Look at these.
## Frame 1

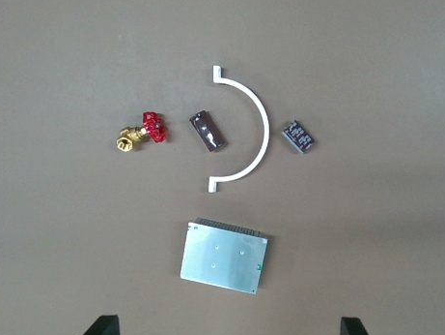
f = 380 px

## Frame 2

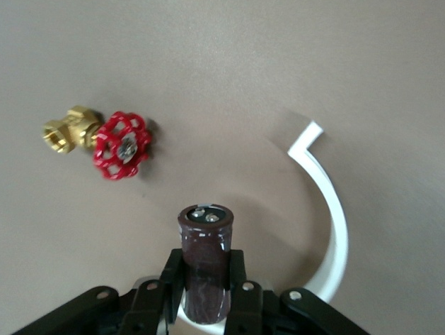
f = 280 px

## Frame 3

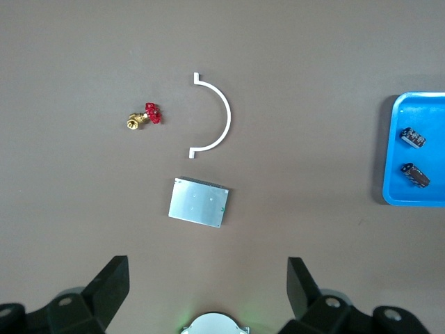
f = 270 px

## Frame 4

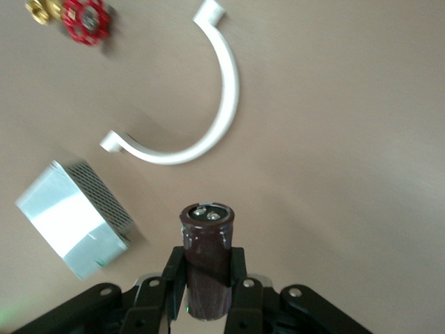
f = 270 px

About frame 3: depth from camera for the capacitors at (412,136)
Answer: 24.0 inches.
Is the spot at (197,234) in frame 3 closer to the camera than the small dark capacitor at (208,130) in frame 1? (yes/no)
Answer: No.
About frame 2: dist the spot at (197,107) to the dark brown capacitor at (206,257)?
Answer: 4.5 inches.
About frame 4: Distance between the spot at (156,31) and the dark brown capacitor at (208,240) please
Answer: 9.7 inches.
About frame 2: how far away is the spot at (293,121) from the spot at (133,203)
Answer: 5.8 inches.
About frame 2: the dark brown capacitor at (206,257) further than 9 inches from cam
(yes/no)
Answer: No.
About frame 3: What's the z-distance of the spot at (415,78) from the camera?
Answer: 24.4 inches.
